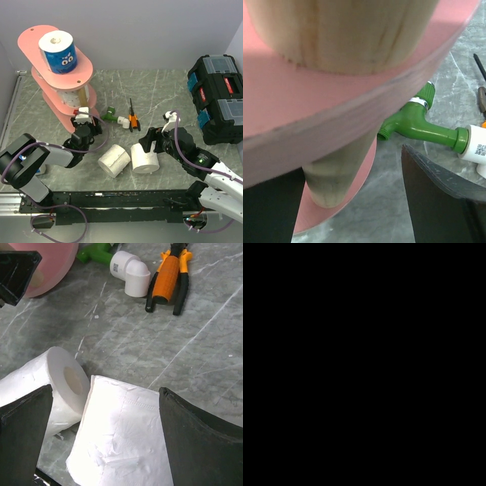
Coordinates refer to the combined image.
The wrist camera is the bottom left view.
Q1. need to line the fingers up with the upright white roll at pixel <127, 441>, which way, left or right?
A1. Right.

